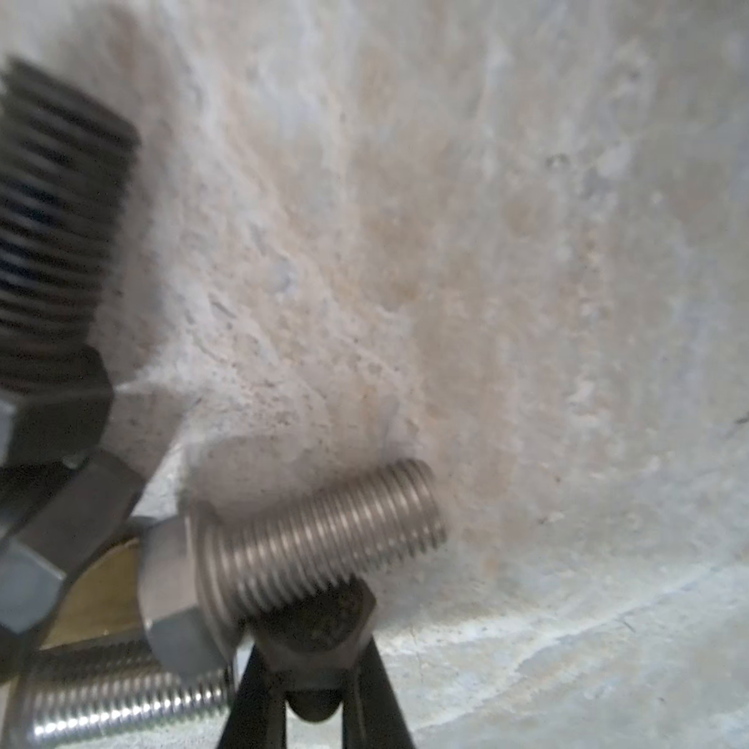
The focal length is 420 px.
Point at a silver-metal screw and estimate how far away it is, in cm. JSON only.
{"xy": [219, 573], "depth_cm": 6.8}
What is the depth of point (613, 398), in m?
0.076
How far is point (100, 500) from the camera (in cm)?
6.3
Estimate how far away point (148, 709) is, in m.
0.082
